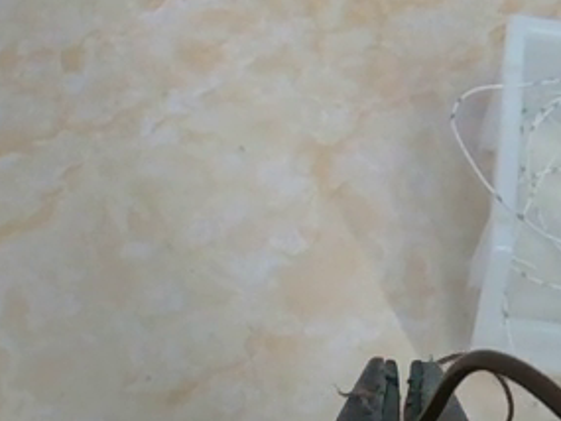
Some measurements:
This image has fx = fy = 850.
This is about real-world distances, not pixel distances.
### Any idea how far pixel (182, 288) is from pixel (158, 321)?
around 22 mm

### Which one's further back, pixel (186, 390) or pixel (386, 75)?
pixel (386, 75)

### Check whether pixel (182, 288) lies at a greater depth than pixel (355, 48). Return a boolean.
false

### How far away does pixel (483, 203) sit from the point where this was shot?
around 483 mm

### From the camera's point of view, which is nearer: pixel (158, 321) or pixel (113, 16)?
pixel (158, 321)

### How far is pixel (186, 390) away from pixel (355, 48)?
around 236 mm

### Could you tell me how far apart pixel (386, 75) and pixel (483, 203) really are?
around 103 mm

